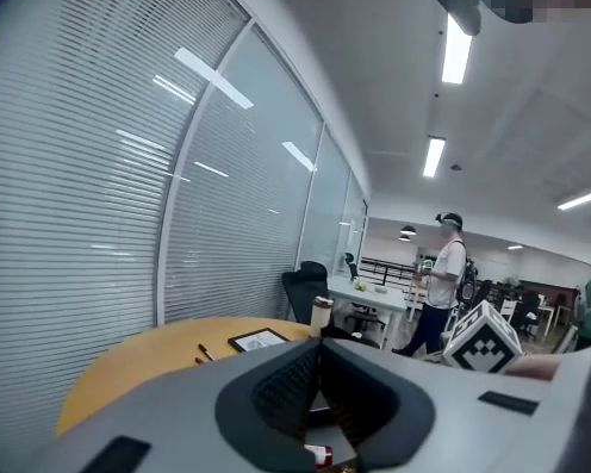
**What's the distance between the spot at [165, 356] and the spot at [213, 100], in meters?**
1.028 meters

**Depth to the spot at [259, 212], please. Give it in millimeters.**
1118 millimeters

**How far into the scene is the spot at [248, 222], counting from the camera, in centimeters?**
105.4 centimeters

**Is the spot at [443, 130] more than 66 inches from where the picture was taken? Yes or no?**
Yes

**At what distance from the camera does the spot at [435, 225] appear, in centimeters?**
342.5 centimeters

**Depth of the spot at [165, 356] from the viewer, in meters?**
0.423 meters

